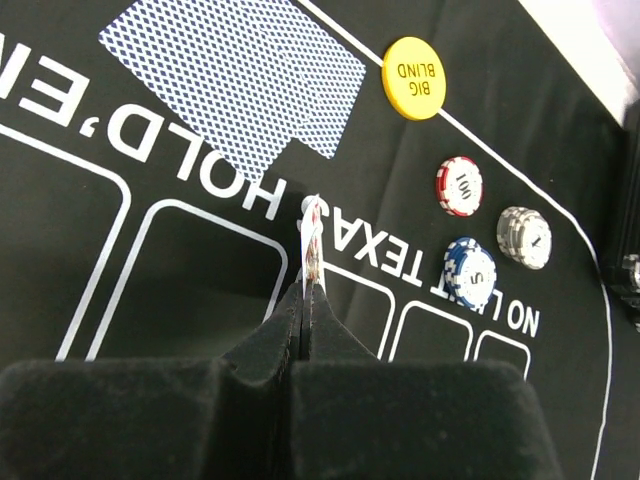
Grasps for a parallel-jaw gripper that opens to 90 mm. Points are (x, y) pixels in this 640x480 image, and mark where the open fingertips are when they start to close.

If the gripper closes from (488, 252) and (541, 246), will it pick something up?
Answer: Yes

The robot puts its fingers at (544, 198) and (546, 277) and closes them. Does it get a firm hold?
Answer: No

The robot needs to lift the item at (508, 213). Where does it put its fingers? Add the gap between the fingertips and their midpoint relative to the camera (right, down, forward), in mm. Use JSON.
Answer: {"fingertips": [[516, 195], [516, 280]], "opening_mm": 66, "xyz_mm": [149, -3, 300]}

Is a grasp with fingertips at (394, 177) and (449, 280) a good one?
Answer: No

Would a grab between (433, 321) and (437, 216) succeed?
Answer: No

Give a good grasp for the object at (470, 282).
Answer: [[456, 321], [463, 221]]

